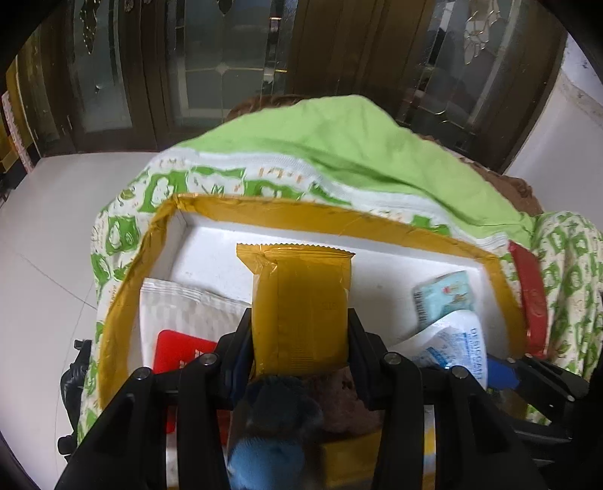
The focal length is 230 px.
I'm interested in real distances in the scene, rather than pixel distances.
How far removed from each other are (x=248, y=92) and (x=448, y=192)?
0.827 metres

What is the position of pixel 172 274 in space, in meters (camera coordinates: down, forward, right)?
(0.015, 0.146, -0.090)

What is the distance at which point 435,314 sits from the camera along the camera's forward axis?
0.479 ft

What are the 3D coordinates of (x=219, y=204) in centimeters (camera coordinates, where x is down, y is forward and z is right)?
(-3.3, 14.8, -5.5)

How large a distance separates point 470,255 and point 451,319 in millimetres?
89

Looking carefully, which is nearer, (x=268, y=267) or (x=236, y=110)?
(x=268, y=267)

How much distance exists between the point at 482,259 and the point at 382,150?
0.154 m

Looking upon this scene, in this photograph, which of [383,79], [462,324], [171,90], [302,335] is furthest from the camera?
[171,90]

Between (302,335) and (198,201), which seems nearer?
(302,335)

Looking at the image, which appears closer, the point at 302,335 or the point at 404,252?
the point at 302,335

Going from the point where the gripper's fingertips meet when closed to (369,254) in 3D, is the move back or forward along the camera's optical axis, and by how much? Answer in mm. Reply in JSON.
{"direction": "forward", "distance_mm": 49}

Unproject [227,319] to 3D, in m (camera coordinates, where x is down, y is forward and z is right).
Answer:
(0.038, 0.125, -0.042)

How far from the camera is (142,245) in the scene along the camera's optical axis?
11.7 cm

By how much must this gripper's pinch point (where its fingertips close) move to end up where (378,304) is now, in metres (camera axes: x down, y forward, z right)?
(0.003, 0.033, 0.059)

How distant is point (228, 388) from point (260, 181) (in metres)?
0.137

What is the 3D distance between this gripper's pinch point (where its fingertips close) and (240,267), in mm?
57

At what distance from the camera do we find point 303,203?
0.484 feet

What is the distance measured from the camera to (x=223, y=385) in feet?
0.220

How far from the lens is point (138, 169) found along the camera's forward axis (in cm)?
86.4

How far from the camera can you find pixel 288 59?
589 mm

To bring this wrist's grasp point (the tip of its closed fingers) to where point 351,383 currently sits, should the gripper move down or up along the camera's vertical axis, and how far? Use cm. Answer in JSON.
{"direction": "down", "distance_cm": 3.4}

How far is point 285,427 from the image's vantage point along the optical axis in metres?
0.089

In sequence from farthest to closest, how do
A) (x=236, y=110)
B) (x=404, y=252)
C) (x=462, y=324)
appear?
1. (x=236, y=110)
2. (x=404, y=252)
3. (x=462, y=324)

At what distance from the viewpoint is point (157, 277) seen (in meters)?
0.131

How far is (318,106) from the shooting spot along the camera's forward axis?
22.6 cm

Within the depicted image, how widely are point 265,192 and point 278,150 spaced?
0.146 feet

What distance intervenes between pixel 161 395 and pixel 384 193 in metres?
0.204
